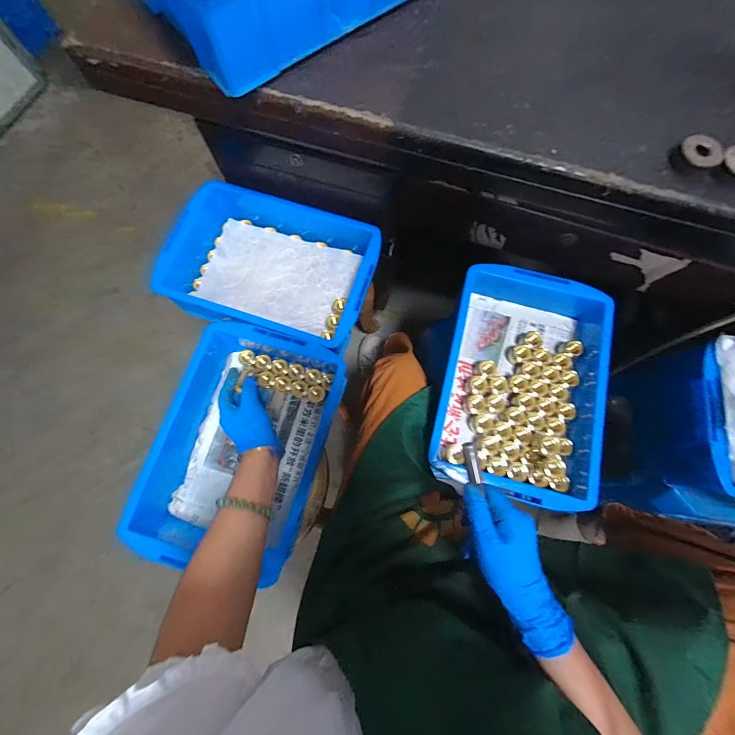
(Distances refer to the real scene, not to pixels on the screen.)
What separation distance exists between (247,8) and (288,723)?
0.56 metres

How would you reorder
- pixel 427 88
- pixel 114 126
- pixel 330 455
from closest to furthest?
pixel 427 88, pixel 330 455, pixel 114 126

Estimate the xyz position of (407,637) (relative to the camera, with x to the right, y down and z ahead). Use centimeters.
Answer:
(4.0, 26.6, 32.4)

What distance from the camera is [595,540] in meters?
0.76

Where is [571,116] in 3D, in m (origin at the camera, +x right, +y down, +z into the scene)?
(0.229, -0.282, 0.369)

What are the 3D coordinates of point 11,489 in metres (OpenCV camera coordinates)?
(-1.148, 0.393, 1.060)

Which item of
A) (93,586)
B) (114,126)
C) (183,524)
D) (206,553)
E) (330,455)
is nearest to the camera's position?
(206,553)

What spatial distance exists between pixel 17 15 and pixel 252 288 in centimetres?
163.8

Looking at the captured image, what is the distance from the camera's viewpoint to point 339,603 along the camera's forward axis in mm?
380

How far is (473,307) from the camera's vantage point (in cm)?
60.1

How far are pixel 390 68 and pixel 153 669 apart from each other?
0.58m

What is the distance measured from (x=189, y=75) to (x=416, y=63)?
264mm

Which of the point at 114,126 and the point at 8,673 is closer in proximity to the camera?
the point at 8,673

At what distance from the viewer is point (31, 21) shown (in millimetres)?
1229

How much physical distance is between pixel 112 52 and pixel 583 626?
2.939 feet

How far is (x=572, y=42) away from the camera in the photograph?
0.39m

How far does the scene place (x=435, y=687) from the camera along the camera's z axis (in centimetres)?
28.0

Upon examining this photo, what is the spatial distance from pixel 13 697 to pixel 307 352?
1375mm

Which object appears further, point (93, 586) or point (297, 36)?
point (93, 586)

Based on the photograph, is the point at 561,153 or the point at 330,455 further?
the point at 330,455

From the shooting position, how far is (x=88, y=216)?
120.4cm

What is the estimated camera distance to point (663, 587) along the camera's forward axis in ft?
1.40

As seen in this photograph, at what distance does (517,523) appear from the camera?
322mm
